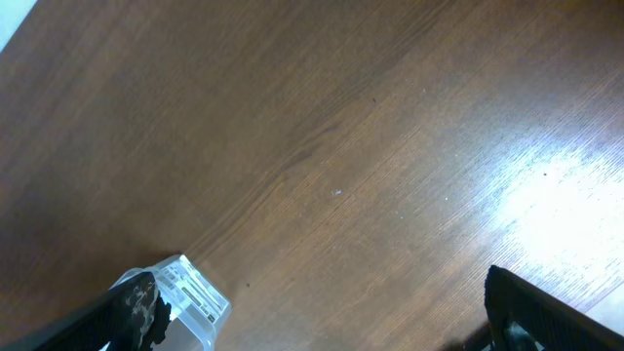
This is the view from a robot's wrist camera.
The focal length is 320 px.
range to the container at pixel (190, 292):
0.383 m.
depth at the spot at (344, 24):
0.390 m.
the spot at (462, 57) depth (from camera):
0.377 m.
